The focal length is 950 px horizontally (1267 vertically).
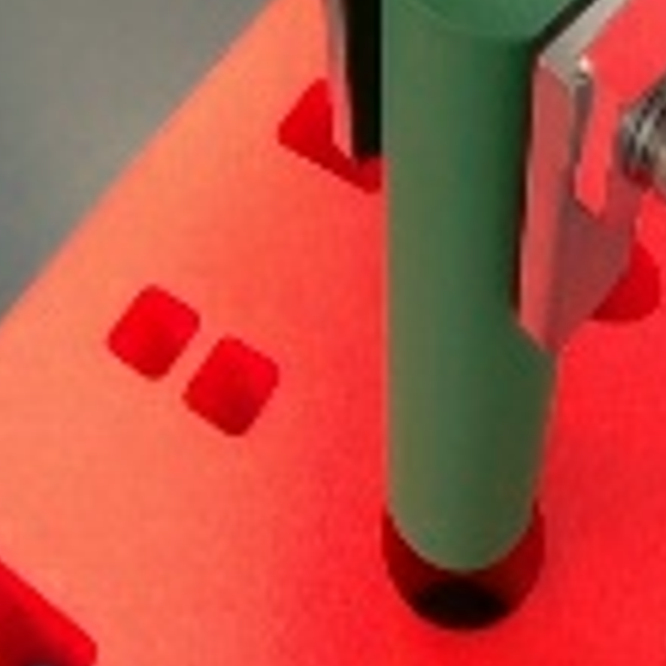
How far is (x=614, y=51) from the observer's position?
0.109 metres

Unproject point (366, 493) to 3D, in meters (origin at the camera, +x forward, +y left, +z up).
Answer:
(0.212, -0.008, -0.027)

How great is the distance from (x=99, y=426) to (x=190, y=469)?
0.080 feet

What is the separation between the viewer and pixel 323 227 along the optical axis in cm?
25.2

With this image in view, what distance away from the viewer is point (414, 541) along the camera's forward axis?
0.191 metres

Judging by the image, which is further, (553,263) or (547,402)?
(547,402)

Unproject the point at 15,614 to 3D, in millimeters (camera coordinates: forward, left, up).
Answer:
(233, 75, -51)

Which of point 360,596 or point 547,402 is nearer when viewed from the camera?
point 547,402

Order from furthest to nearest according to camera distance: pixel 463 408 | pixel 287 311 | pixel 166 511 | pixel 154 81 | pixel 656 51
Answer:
1. pixel 154 81
2. pixel 287 311
3. pixel 166 511
4. pixel 463 408
5. pixel 656 51

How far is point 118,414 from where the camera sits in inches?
8.99

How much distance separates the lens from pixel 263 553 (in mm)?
207

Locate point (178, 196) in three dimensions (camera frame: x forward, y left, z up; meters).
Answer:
(0.262, 0.041, 0.027)

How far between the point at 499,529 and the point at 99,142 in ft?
0.709

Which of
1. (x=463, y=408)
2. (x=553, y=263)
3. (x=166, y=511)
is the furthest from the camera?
(x=166, y=511)

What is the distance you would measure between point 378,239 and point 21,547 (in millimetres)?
103

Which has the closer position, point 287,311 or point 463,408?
point 463,408

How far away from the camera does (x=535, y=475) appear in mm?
183

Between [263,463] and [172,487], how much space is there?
0.021m

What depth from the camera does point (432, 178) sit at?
0.441ft

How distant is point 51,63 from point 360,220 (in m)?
0.173

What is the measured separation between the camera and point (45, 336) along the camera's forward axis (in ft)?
0.794

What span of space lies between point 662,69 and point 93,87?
0.950 feet

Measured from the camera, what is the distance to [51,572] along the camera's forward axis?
210 millimetres
